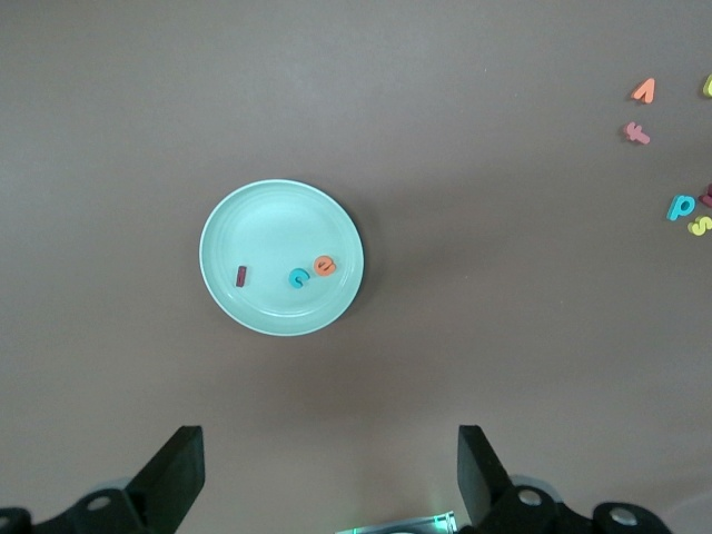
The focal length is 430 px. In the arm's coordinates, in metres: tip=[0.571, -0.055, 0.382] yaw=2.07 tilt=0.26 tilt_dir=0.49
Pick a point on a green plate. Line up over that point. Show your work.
Green plate: pixel (270, 227)
Spot straight below the gripper: (350, 219)
Offset right in the image ≈ -0.098 m
Offset up in the image ≈ -0.013 m
Image right, in the arm's axes = (cos(yaw), sin(yaw)) = (cos(2.07), sin(2.07)) = (-0.479, 0.878)
Image up, in the arm's axes = (-sin(yaw), cos(yaw)) = (-0.878, -0.479)
Move = offset right × image right + offset up × image up = -0.098 × (-0.479, 0.878) + (-0.013) × (-0.878, -0.479) = (0.058, -0.080) m
Target = tip + move = (0.571, -0.055) + (0.058, -0.080) = (0.629, -0.135) m
Distance to move = √(0.058² + (-0.080)²) = 0.099 m
Already lined up (within 0.02 m)? 0.099 ≥ 0.02, so no
